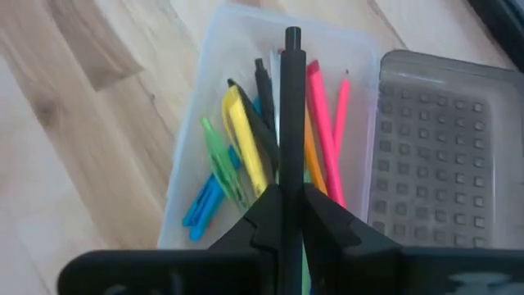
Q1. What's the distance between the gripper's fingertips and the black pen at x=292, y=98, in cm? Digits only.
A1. 4

